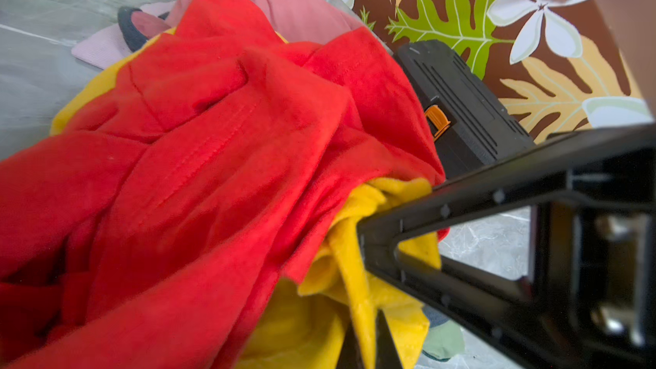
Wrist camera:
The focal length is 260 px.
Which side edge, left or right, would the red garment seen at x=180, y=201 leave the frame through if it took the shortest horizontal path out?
Left
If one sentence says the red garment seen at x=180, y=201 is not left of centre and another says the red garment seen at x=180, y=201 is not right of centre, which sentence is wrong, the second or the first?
The first
